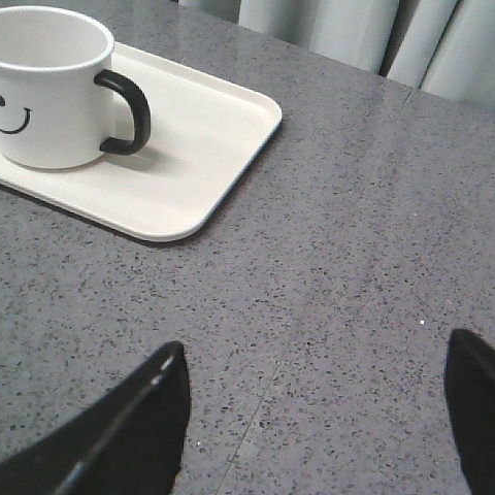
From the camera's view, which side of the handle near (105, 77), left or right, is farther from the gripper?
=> left
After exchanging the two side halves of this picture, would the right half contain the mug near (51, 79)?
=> yes
